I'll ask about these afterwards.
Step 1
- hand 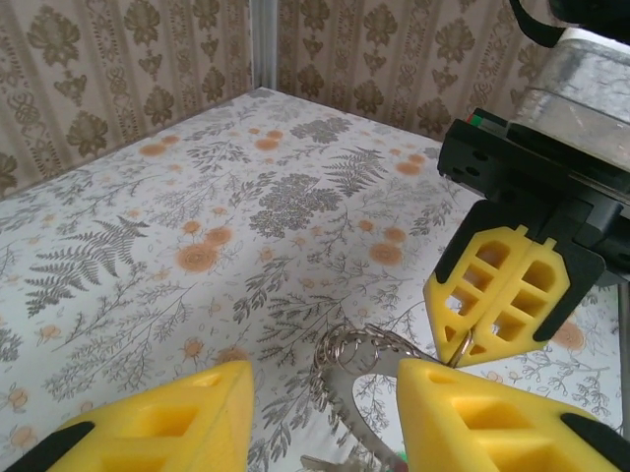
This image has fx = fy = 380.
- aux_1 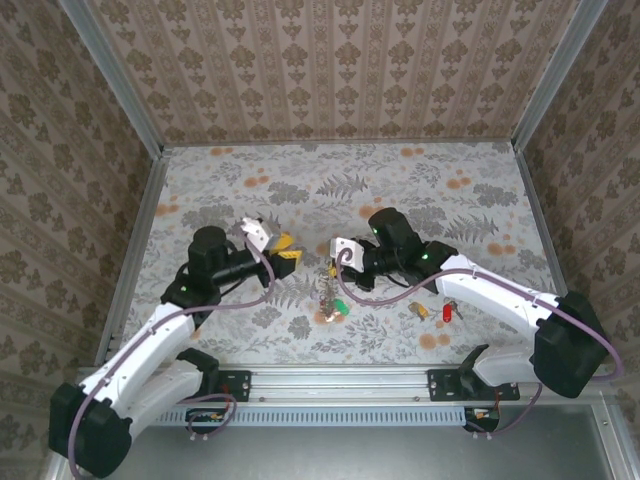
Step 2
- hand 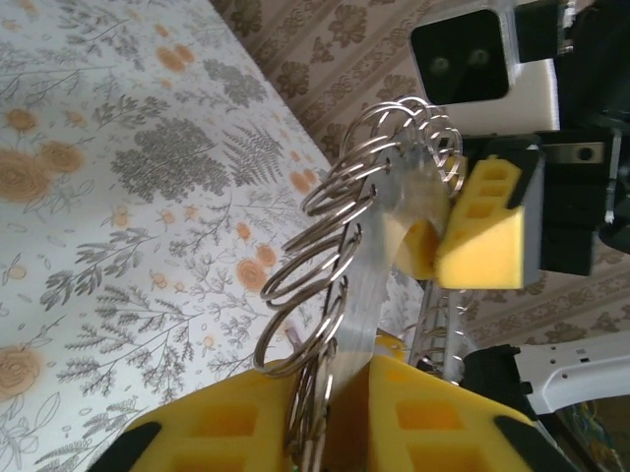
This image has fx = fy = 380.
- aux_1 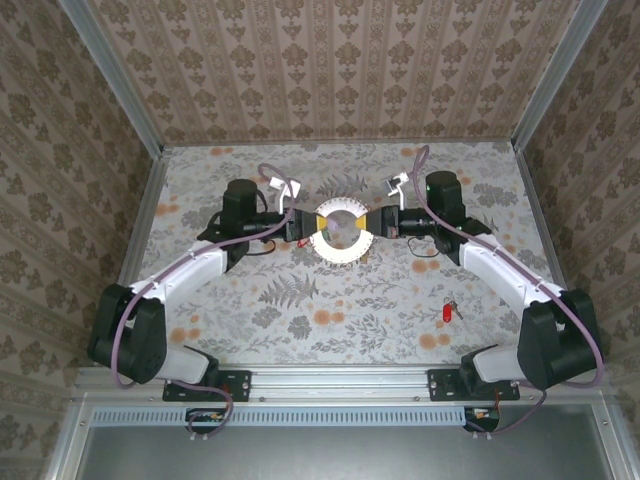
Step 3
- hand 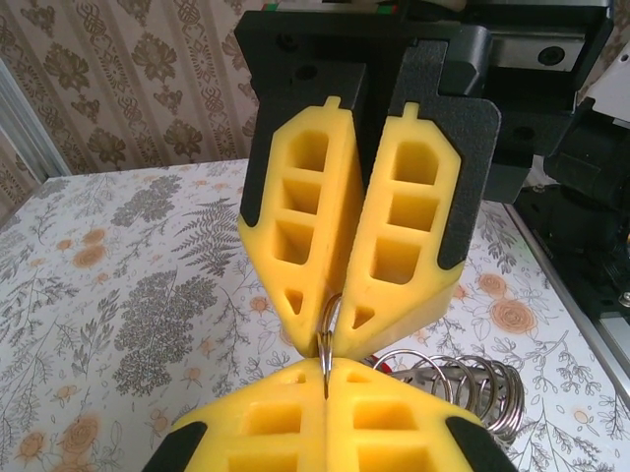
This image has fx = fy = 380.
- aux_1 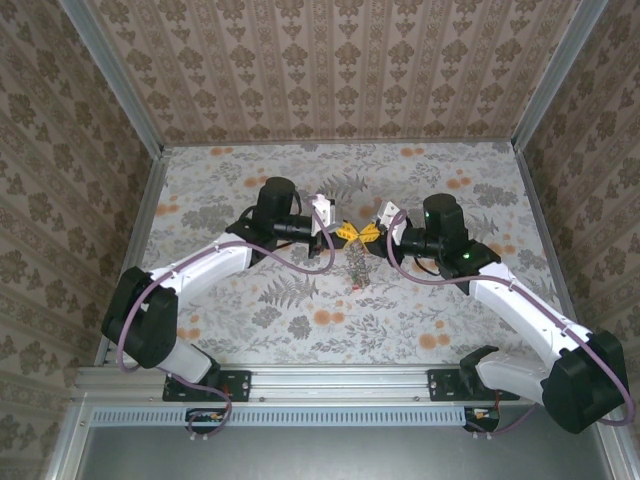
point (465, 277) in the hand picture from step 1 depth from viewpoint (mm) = 160
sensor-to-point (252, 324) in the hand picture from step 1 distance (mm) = 373
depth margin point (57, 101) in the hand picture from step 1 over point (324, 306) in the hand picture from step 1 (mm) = 136
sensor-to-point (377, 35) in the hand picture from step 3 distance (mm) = 100
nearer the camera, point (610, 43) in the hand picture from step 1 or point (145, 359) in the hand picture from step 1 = point (610, 43) in the hand picture from step 1
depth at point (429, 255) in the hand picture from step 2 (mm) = 146
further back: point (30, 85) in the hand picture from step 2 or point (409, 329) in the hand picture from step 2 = point (409, 329) in the hand picture from step 2
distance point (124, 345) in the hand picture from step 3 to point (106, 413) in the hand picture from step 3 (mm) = 69
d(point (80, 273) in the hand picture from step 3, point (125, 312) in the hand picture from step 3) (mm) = 106
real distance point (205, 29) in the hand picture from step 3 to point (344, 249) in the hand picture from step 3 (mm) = 572
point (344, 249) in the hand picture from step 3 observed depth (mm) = 110
